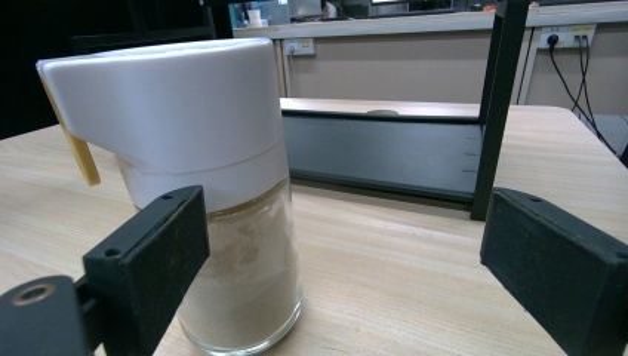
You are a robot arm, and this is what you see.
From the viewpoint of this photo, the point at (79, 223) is 32 centimeters away.
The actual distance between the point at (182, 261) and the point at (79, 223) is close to 31 centimeters.
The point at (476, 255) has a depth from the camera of 24 centimeters.
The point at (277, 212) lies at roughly 15 centimeters from the camera.
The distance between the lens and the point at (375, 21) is 150 centimeters.
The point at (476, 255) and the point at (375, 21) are 150 centimeters apart.
